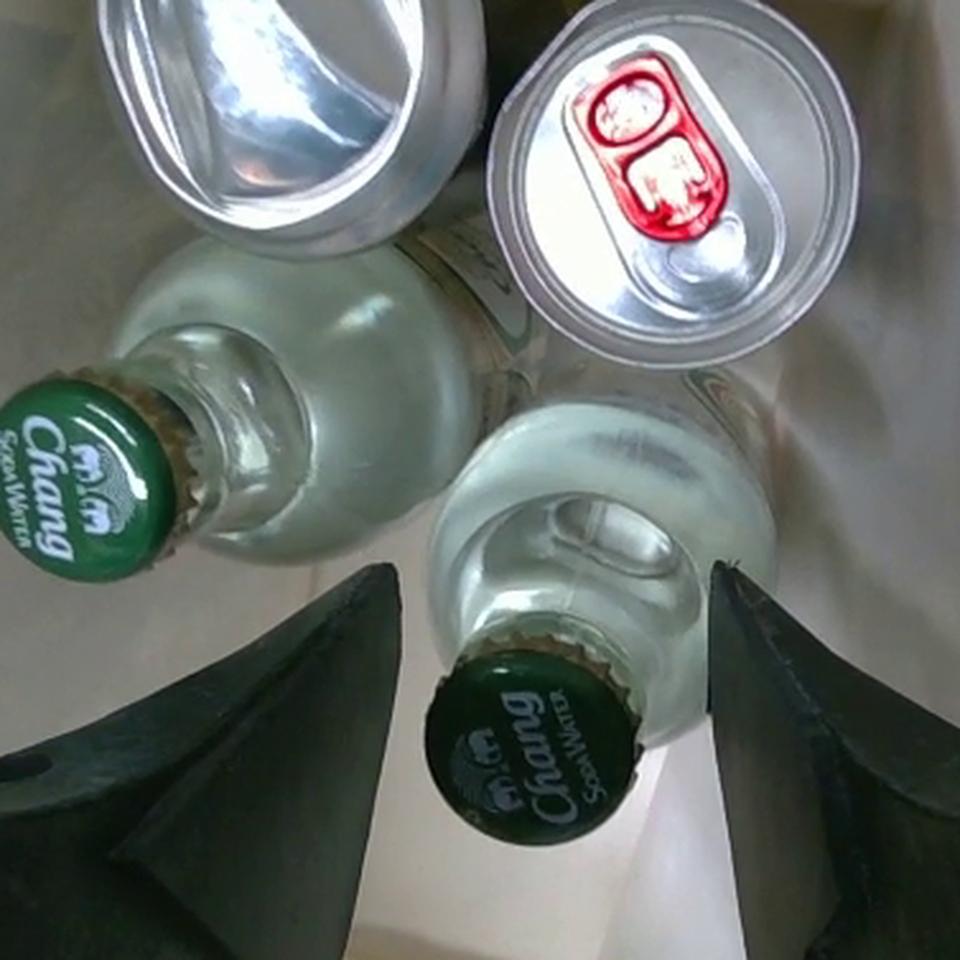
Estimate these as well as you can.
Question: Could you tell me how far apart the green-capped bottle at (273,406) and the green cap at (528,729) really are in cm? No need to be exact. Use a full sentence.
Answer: The straight-line distance between the green-capped bottle at (273,406) and the green cap at (528,729) is 6 cm.

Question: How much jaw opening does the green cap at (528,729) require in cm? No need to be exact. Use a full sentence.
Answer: To fit around the green cap at (528,729), the fingers should spread 3 cm.

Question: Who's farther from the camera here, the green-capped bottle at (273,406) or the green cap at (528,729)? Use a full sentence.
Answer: Between the green cap at (528,729) and the green-capped bottle at (273,406), the one that lies farther from the camera is the green-capped bottle.

